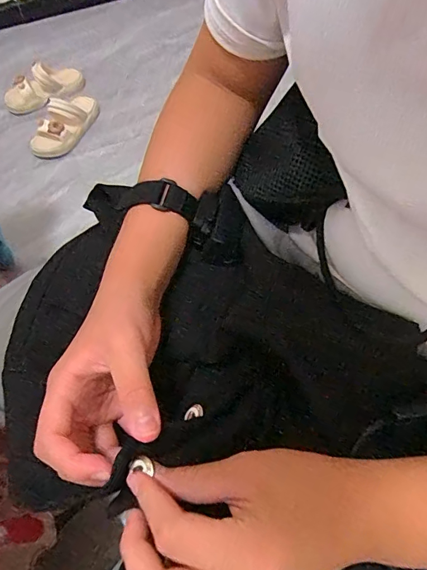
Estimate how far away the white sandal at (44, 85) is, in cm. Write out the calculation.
Edge pixels: (4, 103), (79, 71)
Actual size ≈ 24.7 cm
Apparent size = √((79 − 4)² + (103 − 71)²) = 82 px
Focal length ≈ 430 px
Distance = focal length × actual size ÷ apparent size = 430 × 24.7 ÷ 82 = 129.5 cm
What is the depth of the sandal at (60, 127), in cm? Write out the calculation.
Edge pixels: (79, 95), (50, 159)
Actual size ≈ 20.0 cm
Apparent size = √((79 − 50)² + (159 − 95)²) = 70 px
Distance = focal length × actual size ÷ apparent size = 430 × 20.0 ÷ 70 = 122.9 cm
